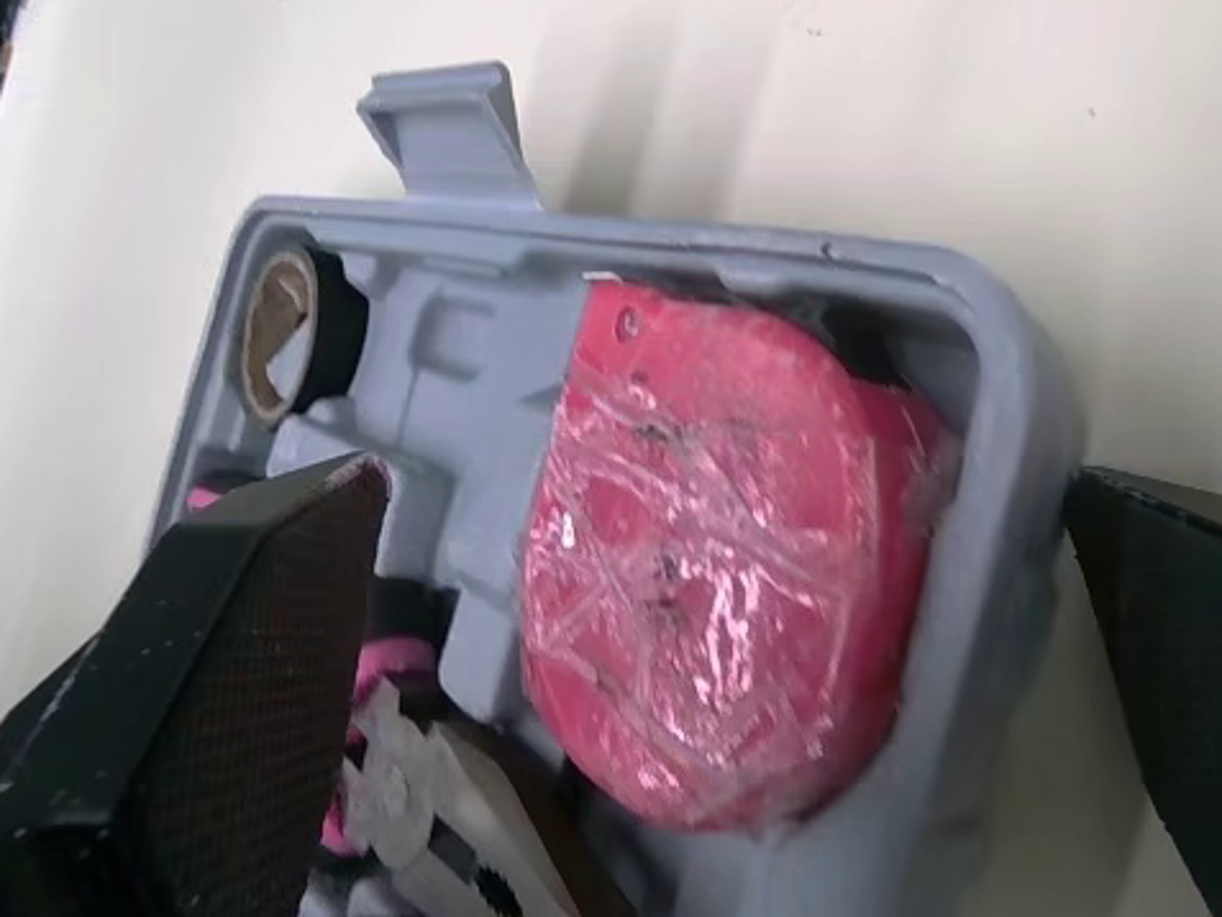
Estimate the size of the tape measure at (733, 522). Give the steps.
Physical span: about 5.2 cm
Edge pixels: (664, 825), (780, 318)
Span in the image = sqrt((780 - 664)^2 + (825 - 318)^2) = 520 px
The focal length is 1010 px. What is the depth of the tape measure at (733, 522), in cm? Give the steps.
Depth = focal length * physical span / span in the image = 1010 * 5.2 / 520 = 10.1 cm
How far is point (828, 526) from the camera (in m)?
0.088
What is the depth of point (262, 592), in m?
0.071
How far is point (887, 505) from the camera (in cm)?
8.8
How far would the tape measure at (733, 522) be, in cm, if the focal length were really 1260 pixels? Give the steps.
Depth = focal length * physical span / span in the image = 1260 * 5.2 / 520 = 12.6 cm
